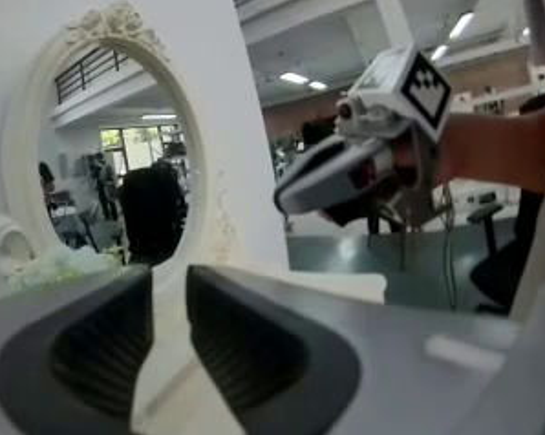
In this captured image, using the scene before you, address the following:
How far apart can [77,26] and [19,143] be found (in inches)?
10.96

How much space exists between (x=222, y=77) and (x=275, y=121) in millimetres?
5451

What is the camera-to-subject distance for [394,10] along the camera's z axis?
2.257m

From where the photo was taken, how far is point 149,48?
0.538 m

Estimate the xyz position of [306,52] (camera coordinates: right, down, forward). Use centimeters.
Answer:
(68.8, -249.6, 398.2)

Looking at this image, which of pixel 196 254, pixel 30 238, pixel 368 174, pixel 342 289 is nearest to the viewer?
pixel 368 174

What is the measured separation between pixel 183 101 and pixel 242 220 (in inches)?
19.84

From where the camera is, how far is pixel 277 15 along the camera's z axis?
113.87 inches

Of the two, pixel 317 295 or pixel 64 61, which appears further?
pixel 64 61

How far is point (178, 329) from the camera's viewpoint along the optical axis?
0.661m

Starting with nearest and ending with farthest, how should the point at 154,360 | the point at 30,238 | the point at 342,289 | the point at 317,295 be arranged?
the point at 317,295
the point at 30,238
the point at 154,360
the point at 342,289

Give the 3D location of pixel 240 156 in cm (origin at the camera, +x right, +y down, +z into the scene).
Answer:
(-11.8, -23.6, 108.0)

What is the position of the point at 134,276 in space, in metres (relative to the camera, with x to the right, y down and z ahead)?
(-0.050, 0.025, 0.099)

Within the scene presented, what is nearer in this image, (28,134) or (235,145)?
(28,134)

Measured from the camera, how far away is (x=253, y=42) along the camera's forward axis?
3.169m

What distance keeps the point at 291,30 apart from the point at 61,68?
11.035ft

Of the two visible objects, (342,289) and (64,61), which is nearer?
(64,61)

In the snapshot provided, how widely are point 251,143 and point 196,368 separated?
87.8cm

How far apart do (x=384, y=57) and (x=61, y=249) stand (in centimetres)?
52.5

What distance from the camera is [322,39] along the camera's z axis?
3492 millimetres

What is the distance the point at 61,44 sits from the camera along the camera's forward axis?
0.330 meters

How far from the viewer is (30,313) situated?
61 millimetres

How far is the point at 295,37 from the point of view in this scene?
3.244 m
